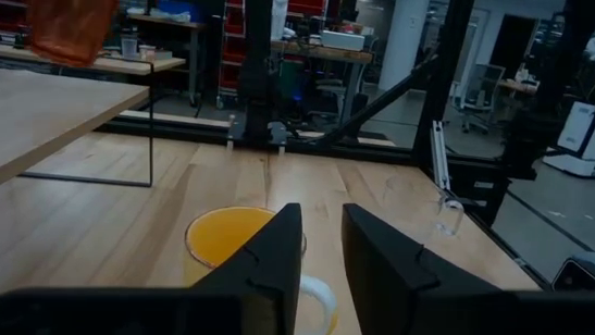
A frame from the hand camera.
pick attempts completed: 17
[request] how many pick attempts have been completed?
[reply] 17 pick attempts have been completed.
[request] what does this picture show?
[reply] a black gripper is in front of a yellow mug with a white handle on a wooden table, with a dim workshop behind it.
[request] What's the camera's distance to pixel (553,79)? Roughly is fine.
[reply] The photo places pixel (553,79) at a depth of 0.70 m.
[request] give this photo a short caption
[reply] robot gripper over a wooden table
